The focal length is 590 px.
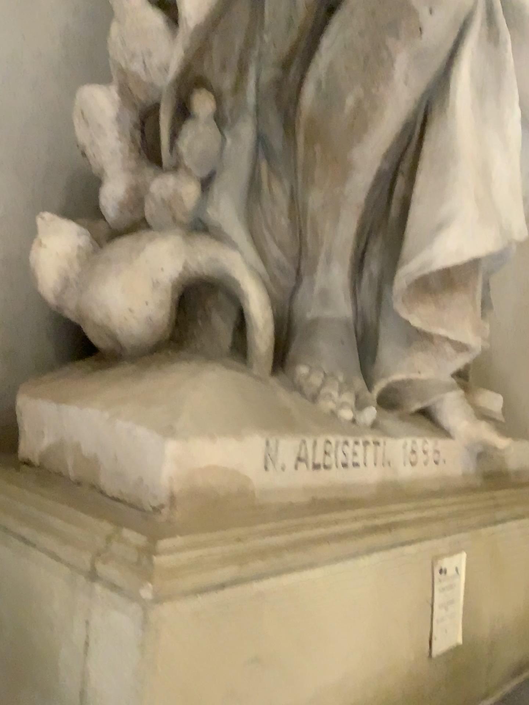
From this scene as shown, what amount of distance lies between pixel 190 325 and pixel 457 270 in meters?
0.65

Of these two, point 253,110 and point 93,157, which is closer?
point 253,110

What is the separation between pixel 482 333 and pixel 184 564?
2.90 ft

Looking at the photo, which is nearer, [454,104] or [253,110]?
[454,104]

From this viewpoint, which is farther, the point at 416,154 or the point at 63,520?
the point at 416,154

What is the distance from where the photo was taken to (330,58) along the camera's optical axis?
115 cm

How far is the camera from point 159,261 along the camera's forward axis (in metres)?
1.33

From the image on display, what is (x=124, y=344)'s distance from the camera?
1.35 metres

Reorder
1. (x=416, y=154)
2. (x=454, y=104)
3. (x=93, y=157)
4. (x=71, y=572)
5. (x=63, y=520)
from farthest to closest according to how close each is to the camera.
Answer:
(x=93, y=157) → (x=416, y=154) → (x=454, y=104) → (x=63, y=520) → (x=71, y=572)

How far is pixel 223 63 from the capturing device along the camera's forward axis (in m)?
1.33

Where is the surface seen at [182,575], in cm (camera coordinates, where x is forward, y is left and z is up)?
(81, 11, -31)

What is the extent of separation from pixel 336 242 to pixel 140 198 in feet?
1.54

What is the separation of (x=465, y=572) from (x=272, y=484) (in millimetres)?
643

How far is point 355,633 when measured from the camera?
1084mm

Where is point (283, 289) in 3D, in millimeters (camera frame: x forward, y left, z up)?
(1585, -49, 164)

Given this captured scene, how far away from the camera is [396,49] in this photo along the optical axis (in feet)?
3.64

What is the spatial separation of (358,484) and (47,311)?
3.48ft

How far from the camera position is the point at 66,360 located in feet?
5.88

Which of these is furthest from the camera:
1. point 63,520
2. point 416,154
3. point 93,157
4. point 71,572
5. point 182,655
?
point 93,157

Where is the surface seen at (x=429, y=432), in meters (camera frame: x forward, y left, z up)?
(1.50, -0.42, -0.21)

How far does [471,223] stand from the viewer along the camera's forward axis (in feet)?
3.65

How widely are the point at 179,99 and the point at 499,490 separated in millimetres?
1299

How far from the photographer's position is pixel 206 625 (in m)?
0.83
